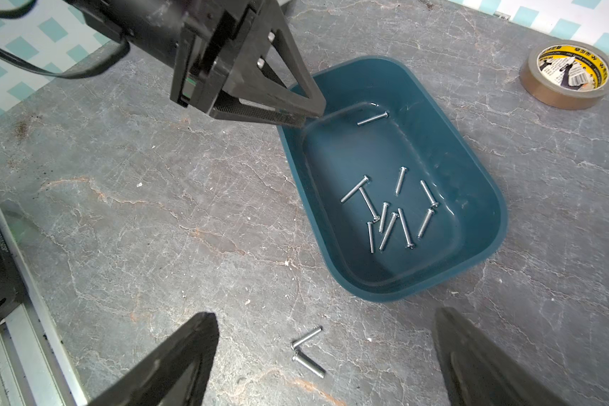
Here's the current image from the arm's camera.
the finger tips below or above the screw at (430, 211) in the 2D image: below
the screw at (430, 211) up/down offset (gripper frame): 0.050 meters down
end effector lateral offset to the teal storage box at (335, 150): 0.012 meters to the right
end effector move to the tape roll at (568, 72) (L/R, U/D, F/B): 0.325 meters to the right, then 0.081 meters up, then 0.295 meters forward
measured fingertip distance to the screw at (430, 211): 0.216 meters
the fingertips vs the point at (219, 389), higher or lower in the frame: higher
